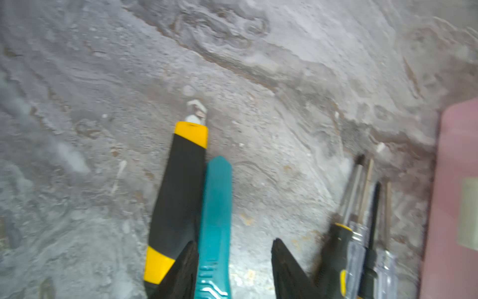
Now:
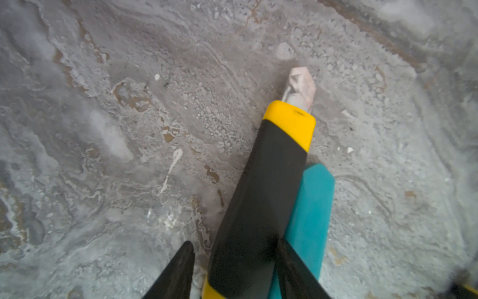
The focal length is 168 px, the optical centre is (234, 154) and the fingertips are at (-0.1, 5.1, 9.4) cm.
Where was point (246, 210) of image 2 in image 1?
[168, 190]
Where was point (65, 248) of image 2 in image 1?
[38, 247]
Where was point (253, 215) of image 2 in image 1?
[172, 193]
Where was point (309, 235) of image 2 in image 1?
[218, 204]
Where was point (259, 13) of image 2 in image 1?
[169, 70]
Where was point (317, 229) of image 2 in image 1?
[223, 199]
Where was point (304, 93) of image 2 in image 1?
[197, 114]
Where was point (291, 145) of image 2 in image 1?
[193, 145]
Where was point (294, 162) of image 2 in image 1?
[197, 156]
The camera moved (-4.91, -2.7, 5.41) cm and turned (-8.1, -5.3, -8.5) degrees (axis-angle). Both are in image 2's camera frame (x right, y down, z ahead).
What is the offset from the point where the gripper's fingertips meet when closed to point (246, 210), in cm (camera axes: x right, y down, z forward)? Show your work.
In image 1: (168, 190)
Lens distortion: small
Without the rotation = (168, 190) rotated by (8.1, 5.3, 8.5) degrees = (184, 157)
Disparity in x = 184 - 246 = -62 px
Pixels from centre = 184 - 234 = -50 px
Depth = (focal length * move right - pixels from centre * move ahead) / disparity = (168 * (-4.91) - (-50) * 5.41) / (-62) = (-824.88 - (-270.5)) / (-62) = -554.38 / (-62) = 8.9 cm
Right of the camera ≈ 0.7 cm
Down from the camera ≈ 2.8 cm
Offset = (right, down, depth) - fingertips = (0.7, 2.8, 8.9) - (-0.1, 5.1, 9.4) = (0.8, -2.3, -0.5) cm
Would closing now pinch that exact spot? no
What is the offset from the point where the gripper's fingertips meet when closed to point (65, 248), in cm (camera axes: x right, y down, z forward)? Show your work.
In image 1: (38, 247)
Lens distortion: small
Without the rotation = (38, 247) rotated by (8.1, 5.3, 8.5) degrees = (71, 187)
Disparity in y = 187 - 248 = -61 px
Pixels from centre = 187 - 154 = 33 px
Depth = (focal length * move down - pixels from centre * move ahead) / disparity = (168 * (-2.7) - 33 * 5.41) / (-61) = (-453.6 - 178.53) / (-61) = -632.13 / (-61) = 10.4 cm
Right of the camera ≈ -10.5 cm
Down from the camera ≈ 5.5 cm
Offset = (right, down, depth) - fingertips = (-10.5, 5.5, 10.4) - (-0.1, 5.1, 9.4) = (-10.4, 0.4, 1.0) cm
Would closing now pinch that exact spot? no
